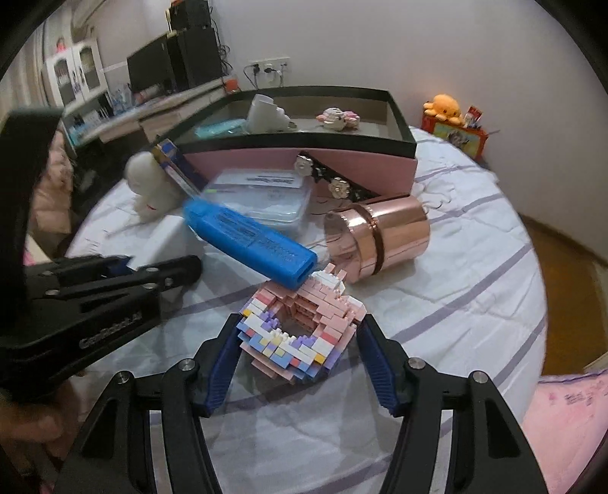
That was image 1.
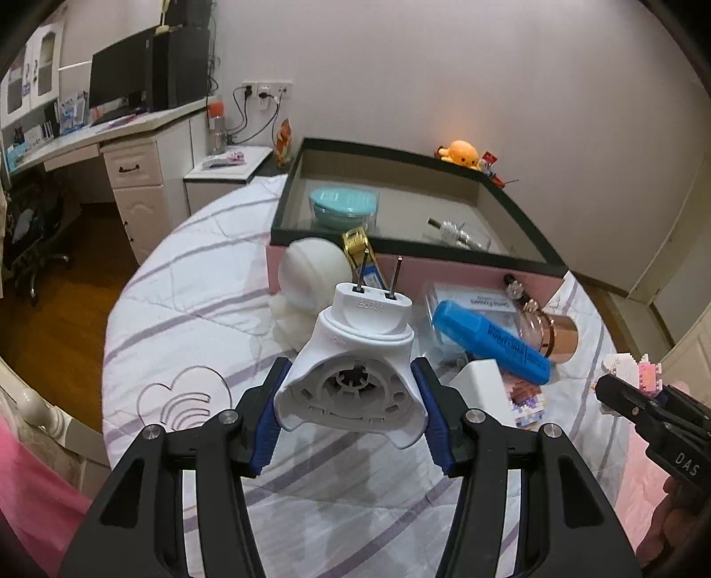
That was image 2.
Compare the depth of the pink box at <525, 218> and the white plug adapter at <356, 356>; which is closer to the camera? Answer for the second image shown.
white plug adapter
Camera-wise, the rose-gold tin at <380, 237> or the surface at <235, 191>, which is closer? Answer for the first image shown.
rose-gold tin at <380, 237>
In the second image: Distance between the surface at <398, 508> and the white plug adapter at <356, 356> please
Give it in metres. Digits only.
0.102
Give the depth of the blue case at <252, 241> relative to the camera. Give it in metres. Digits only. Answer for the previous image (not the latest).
0.112
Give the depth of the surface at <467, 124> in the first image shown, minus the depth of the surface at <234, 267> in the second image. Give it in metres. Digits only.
0.589
